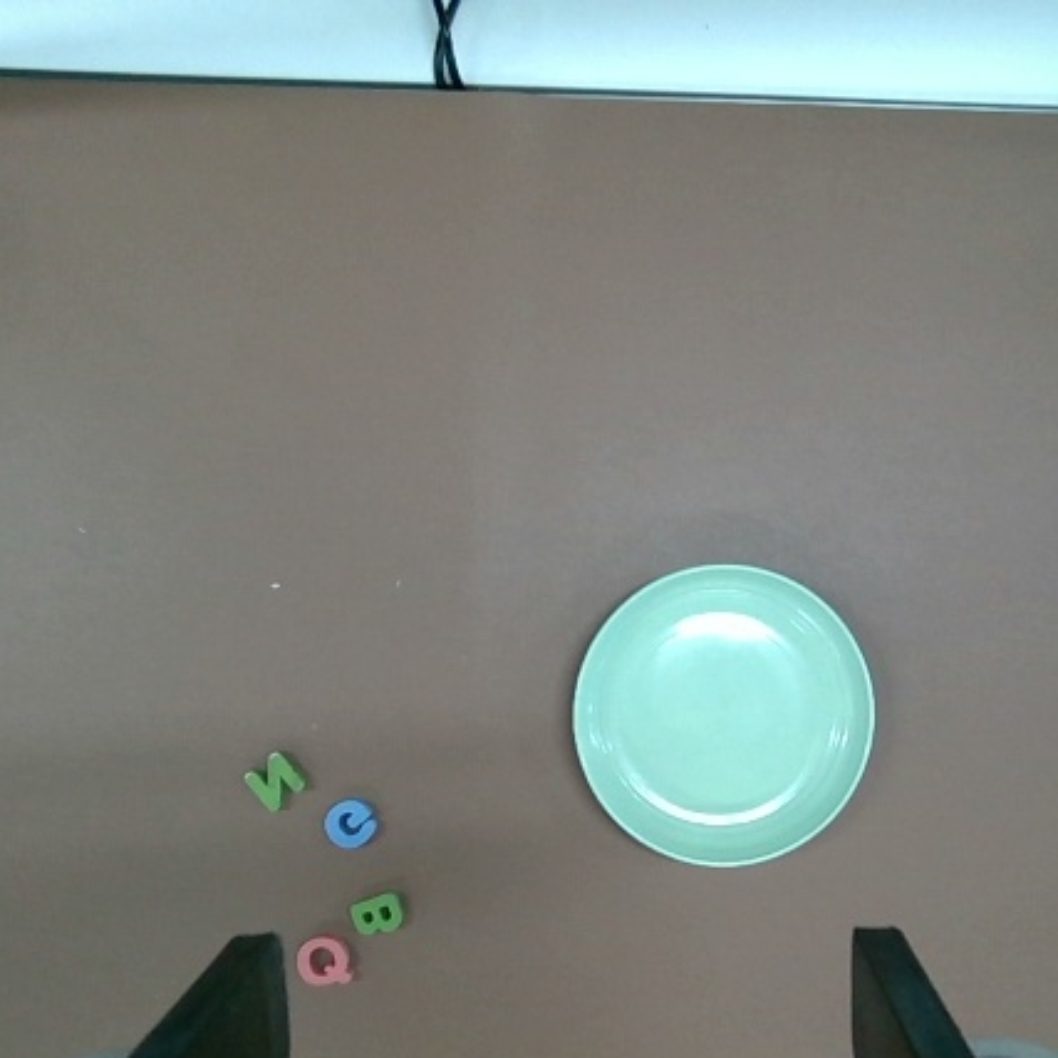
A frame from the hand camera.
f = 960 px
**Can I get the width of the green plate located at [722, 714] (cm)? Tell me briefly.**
I'd put it at 19.8 centimetres.

